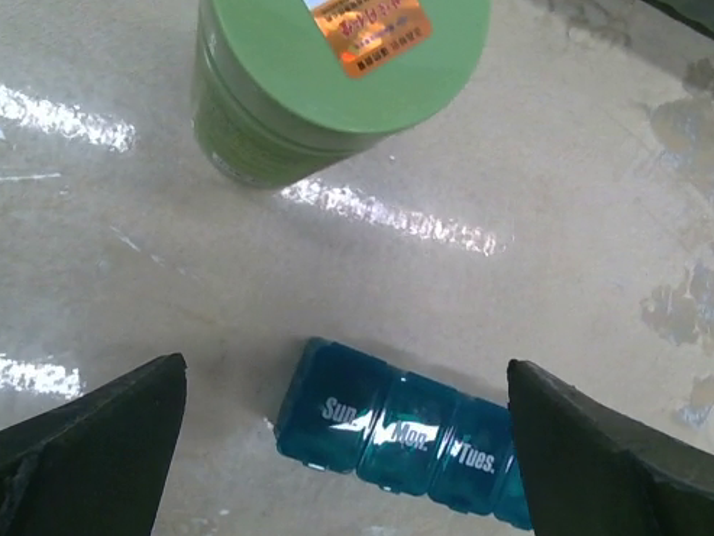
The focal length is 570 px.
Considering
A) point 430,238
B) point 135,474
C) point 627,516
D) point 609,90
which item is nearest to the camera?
point 627,516

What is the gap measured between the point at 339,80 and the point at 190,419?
0.14 m

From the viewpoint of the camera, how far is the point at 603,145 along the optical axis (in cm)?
23.6

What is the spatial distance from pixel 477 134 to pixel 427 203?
3.4cm

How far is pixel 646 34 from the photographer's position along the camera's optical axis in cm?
24.0

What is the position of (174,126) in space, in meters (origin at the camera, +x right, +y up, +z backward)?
(-0.059, 0.046, -0.187)

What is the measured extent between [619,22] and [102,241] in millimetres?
221

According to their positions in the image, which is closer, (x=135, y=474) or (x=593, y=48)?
(x=135, y=474)

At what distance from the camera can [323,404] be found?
18.3cm

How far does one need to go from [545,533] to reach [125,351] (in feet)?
0.45

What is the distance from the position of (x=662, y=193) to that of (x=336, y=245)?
0.499 feet

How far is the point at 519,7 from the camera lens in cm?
22.1

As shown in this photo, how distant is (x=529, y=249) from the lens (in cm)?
22.8

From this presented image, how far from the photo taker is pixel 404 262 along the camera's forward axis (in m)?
0.21

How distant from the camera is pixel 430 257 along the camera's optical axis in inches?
8.48

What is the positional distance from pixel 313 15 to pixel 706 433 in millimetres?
272

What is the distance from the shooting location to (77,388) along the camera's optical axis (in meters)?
0.18

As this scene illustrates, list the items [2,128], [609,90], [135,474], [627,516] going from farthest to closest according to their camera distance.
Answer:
1. [609,90]
2. [2,128]
3. [135,474]
4. [627,516]

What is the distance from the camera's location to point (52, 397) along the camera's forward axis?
0.590 feet

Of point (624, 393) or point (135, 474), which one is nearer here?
point (135, 474)

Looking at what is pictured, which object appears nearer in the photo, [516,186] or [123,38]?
[123,38]

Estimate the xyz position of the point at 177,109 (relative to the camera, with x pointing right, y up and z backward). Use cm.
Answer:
(-5.9, 5.2, -18.7)

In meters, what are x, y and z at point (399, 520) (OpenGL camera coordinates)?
(0.016, -0.099, -0.217)
